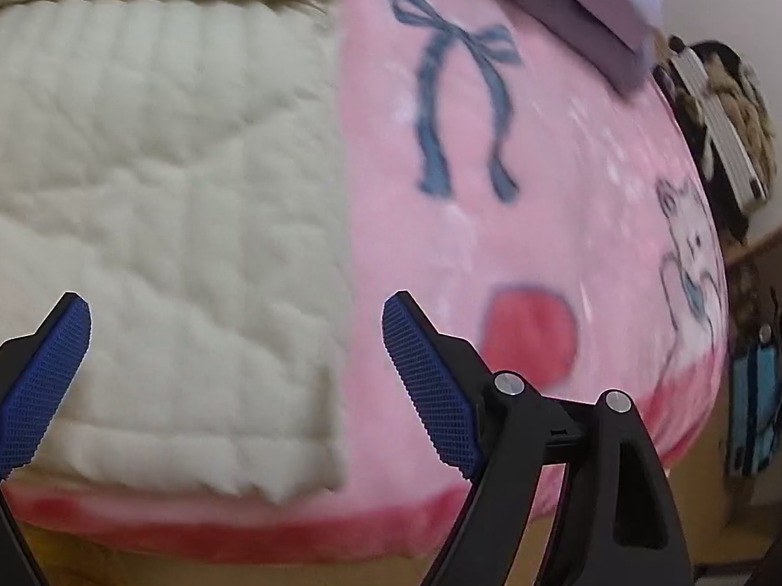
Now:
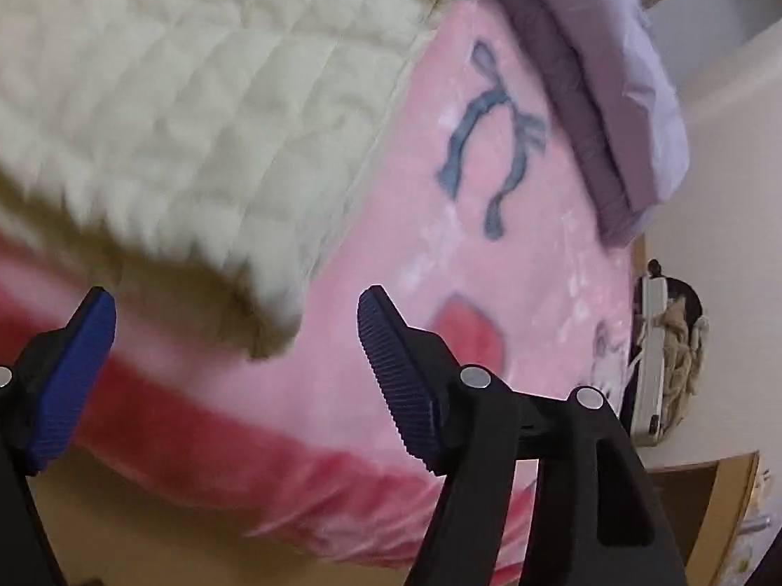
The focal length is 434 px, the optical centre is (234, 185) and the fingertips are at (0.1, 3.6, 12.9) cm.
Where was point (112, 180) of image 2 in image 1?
[105, 440]
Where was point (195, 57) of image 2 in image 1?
[115, 262]
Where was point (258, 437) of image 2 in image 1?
[363, 520]
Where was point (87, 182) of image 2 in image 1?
[85, 450]
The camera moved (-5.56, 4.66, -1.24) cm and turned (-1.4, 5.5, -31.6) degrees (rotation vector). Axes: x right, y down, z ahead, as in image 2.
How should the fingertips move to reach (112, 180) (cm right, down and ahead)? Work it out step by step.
Match in image 1: (105, 440)
Lens distortion: too large to triangulate
Estimated depth ~ 14.7 cm
Right of the camera ~ -4.3 cm
Down from the camera ~ -0.1 cm
Offset = (right, down, depth) - fingertips = (-4.3, -0.1, 14.7) - (0.1, 3.6, 12.9) = (-4.4, -3.7, 1.8) cm
Between the fingers? no
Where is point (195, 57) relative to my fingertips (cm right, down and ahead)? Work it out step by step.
Match in image 1: (115, 262)
Lens distortion: small
Corrected for the turn = (115, 262) rotated by (1.4, -5.5, 31.6) degrees = (50, 167)
Parallax in x = 50 - 195 = -145 px
Pixels from centre = 50 - 234 = -184 px
Depth = (focal length * move right - pixels from centre * move ahead) / parallax = (434 * (-5.56) - (-184) * (-1.24)) / (-145) = (-2413.04 - 228.16) / (-145) = -2641.2 / (-145) = 18.2 cm
Right of the camera = (x - centre x) * depth / focal length = (195 - 234) * 18.2 / 434 = -1.6 cm
Down from the camera = (y - centre y) * depth / focal length = (57 - 185) * 18.2 / 434 = -5.4 cm
Offset = (right, down, depth) - fingertips = (-1.6, -5.4, 18.2) - (0.1, 3.6, 12.9) = (-1.7, -9.0, 5.3) cm
Between the fingers? no
